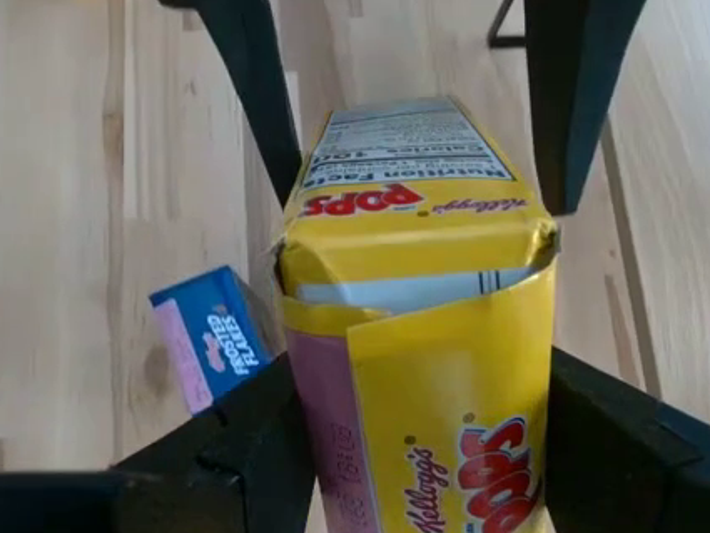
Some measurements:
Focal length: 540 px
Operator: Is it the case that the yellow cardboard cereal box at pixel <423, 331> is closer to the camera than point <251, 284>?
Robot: Yes.
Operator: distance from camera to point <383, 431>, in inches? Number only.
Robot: 2.9
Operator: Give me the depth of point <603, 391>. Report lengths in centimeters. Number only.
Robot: 7.7
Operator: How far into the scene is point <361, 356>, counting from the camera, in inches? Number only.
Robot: 2.8
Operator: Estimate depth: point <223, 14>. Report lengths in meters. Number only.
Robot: 0.115
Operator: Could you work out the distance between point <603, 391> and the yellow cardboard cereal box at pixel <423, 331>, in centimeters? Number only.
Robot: 3.0
